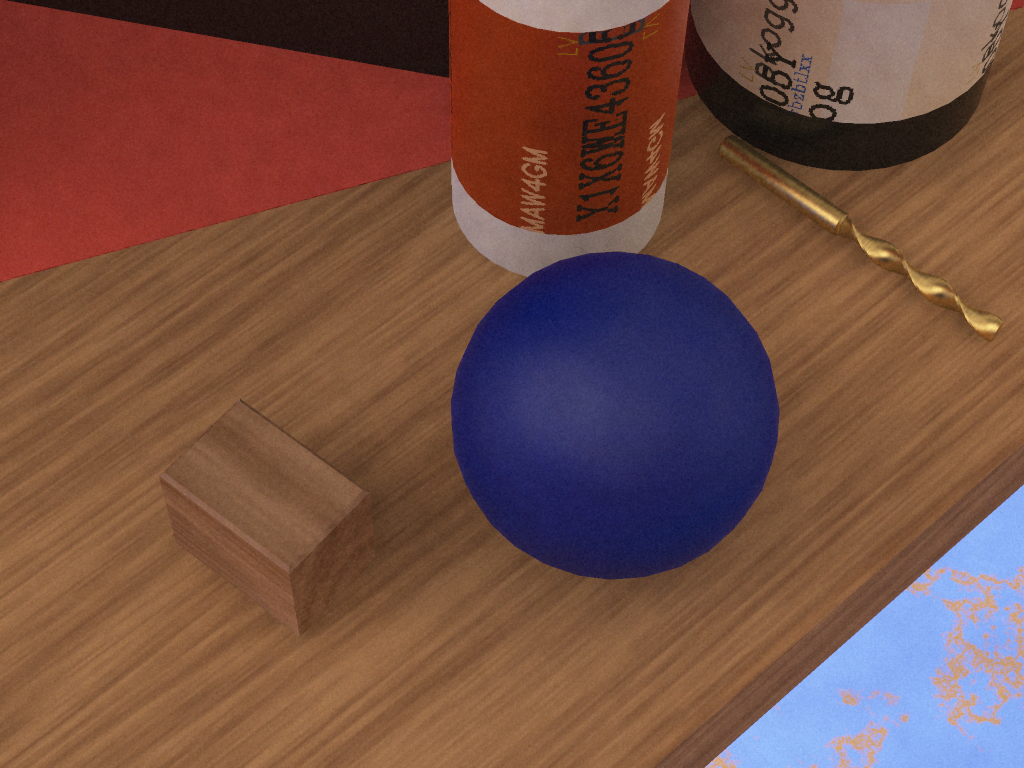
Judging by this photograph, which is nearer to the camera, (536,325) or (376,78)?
(536,325)

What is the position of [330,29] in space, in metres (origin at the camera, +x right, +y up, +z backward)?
(-0.038, 0.075, -0.423)

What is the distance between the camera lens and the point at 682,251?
1.323 feet

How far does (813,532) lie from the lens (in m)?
0.368

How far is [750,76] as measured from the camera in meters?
0.403

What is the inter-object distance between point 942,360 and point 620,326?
0.094 m

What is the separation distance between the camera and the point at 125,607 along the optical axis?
1.173 feet

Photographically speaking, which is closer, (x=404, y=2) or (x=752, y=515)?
(x=752, y=515)

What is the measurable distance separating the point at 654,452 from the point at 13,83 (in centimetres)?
18.1

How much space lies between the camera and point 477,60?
35.6cm

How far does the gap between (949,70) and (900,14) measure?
2.5 centimetres

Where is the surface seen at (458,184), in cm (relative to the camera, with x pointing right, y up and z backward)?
(-1.1, 3.9, -39.5)

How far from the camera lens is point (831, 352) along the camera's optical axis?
39.0 cm

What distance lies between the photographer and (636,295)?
1.075 feet

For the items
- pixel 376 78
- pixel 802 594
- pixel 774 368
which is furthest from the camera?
pixel 376 78

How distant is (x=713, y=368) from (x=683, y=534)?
1.11 inches

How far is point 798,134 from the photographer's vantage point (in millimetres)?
409

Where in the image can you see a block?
(269, 516)
